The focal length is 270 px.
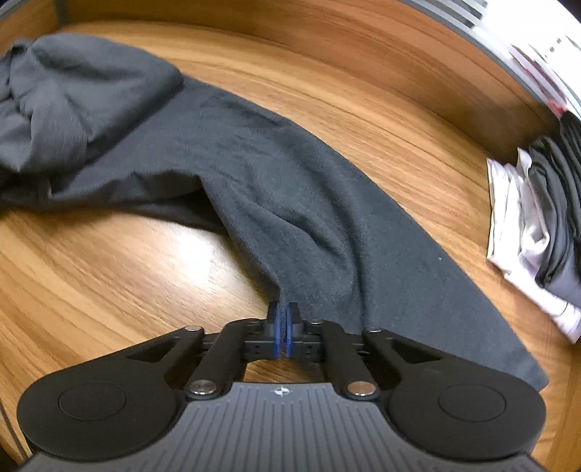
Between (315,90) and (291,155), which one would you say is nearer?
(291,155)

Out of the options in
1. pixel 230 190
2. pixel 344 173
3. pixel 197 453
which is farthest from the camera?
pixel 344 173

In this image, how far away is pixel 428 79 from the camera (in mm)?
275

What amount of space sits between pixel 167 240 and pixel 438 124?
0.363m

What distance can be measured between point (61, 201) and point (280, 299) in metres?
0.176

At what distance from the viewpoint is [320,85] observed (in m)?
0.285

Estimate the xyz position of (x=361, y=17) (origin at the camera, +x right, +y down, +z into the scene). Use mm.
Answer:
(99, -278, 240)

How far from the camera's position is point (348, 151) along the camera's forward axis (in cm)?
24.8

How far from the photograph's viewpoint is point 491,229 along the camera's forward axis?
0.245 m

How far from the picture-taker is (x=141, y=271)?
0.569ft

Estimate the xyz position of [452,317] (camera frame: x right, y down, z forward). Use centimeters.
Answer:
(15.0, 6.7, 19.6)

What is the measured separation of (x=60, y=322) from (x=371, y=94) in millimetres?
407

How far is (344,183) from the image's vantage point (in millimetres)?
208

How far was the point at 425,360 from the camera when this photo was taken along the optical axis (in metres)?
0.067

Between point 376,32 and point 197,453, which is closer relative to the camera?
point 197,453

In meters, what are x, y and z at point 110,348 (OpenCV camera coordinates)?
(-0.120, 0.075, 0.149)

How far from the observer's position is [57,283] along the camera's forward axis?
0.511 ft

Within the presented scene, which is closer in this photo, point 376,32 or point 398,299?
point 398,299

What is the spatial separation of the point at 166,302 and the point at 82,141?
0.150 metres

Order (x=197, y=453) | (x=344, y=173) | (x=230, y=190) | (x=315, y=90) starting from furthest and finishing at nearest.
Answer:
(x=315, y=90)
(x=344, y=173)
(x=230, y=190)
(x=197, y=453)

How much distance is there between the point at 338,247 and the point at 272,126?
0.413 feet

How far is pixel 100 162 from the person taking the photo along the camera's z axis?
174 millimetres

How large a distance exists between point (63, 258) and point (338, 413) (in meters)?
0.220
